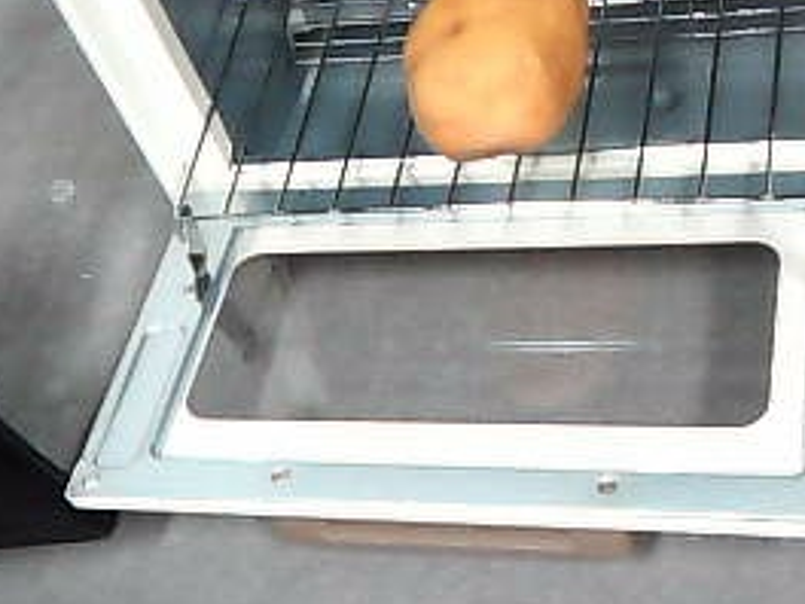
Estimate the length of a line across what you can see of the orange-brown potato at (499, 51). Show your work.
Physical size ≈ 6.7 cm
Endpoints: (404, 51), (586, 51)
Size in the image = 586 - 404 = 182 px
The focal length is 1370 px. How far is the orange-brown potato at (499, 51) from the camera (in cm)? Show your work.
Depth = focal length × physical size / size in the image = 1370 × 6.7 / 182 = 50.4 cm
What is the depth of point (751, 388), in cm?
53.4
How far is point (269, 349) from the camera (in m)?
0.599
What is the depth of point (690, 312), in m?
0.561
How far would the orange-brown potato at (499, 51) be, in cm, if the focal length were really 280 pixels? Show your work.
Depth = focal length × physical size / size in the image = 280 × 6.7 / 182 = 10.3 cm
